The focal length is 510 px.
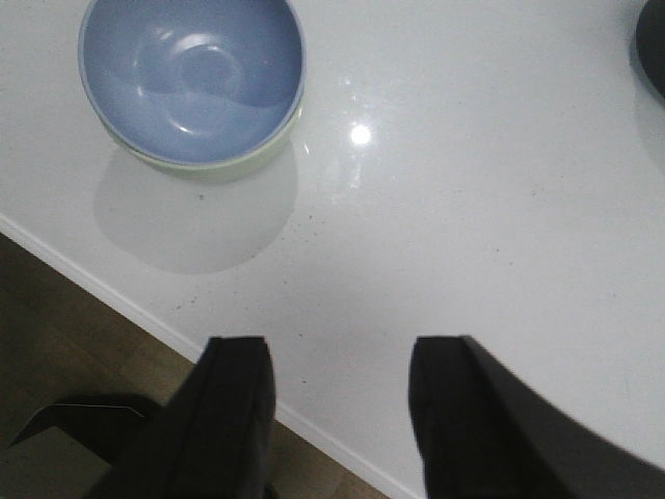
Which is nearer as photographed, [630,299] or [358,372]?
[358,372]

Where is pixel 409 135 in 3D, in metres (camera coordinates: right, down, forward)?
(0.061, -0.077, 0.385)

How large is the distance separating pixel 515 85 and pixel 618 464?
38.2 centimetres

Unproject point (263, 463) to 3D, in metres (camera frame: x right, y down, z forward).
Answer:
(-0.013, 0.044, 0.100)

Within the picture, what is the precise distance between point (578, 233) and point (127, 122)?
31.4cm

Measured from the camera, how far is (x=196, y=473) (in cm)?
7.6

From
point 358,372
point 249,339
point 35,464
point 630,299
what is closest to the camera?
point 249,339

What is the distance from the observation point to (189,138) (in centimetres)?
36.1

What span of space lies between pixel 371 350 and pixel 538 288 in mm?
121

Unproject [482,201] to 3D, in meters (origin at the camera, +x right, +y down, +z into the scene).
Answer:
(0.110, -0.026, 0.367)

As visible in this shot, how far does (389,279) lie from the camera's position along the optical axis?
34.4 centimetres

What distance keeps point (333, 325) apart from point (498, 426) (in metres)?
0.250

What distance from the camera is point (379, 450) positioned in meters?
0.305

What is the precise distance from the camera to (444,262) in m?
0.349

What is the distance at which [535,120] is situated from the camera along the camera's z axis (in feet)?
1.292

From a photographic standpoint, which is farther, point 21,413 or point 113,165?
point 21,413

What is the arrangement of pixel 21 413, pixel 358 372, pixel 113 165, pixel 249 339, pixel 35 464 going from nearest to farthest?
pixel 249 339, pixel 358 372, pixel 113 165, pixel 35 464, pixel 21 413

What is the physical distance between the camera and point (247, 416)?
0.285ft

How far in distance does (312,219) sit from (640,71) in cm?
29.4

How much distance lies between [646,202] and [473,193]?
125 millimetres

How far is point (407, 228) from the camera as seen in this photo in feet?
1.173

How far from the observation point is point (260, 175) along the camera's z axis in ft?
1.211

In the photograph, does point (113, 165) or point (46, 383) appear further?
point (46, 383)
